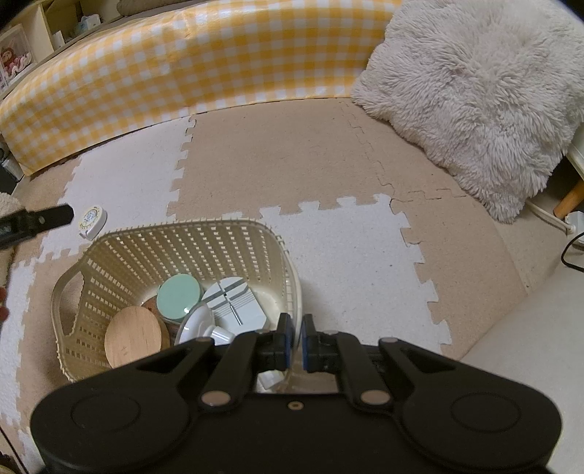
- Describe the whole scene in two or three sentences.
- A cream perforated basket holding several small items, including a mint green round object and a wooden-looking disc, sits on a floor of beige and white interlocking foam mats. A dark gripper reaches in from the bottom of the view, and a small round white object lies on the mat outside the basket. Yellow and white checked fabric runs along the back, with a fluffy light grey cushion or similar furry item at the upper right.
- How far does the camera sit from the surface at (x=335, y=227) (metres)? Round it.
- Around 0.31 m.
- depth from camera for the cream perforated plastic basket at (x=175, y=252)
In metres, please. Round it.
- Around 0.23 m.
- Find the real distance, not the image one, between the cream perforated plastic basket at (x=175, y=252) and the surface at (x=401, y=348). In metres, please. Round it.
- Around 0.21 m.
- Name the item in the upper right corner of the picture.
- A fluffy light grey cushion or similar furry item
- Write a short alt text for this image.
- Gripper over a basket of small items on foam mats
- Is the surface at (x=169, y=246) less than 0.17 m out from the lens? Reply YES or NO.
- NO.
